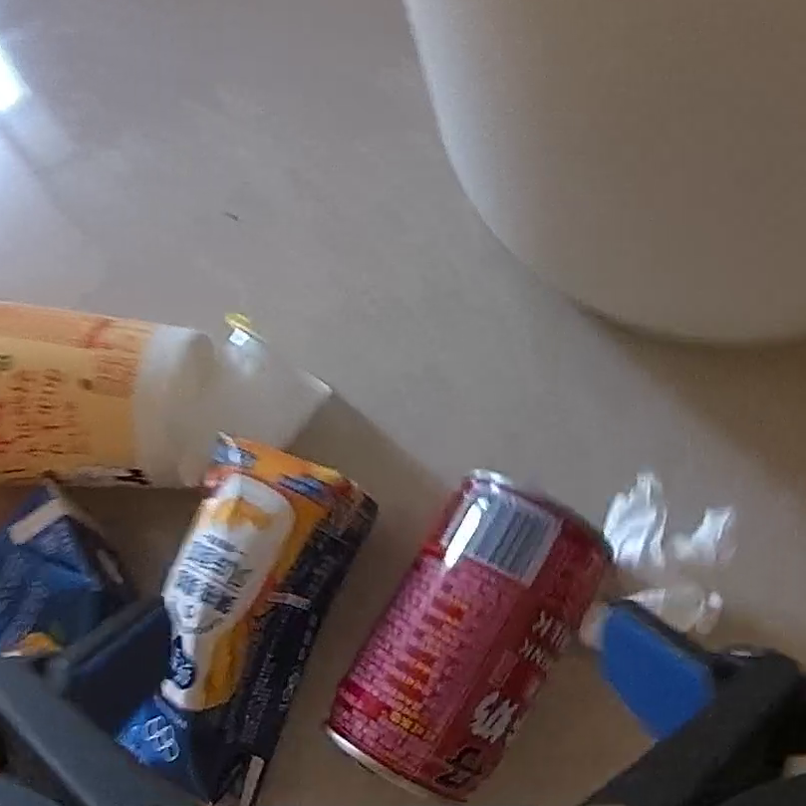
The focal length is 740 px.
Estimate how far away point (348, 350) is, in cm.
27.0
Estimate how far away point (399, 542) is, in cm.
24.0
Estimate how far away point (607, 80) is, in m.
0.149
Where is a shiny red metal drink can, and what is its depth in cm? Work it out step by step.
Location: (429, 704)
Edges: (387, 776), (549, 500)
Apparent size = sqrt((549 - 387)**2 + (776 - 500)**2) = 320 px
Physical size ~ 8.6 cm
Depth = focal length * physical size / apparent size = 740 * 8.6 / 320 = 19.9 cm
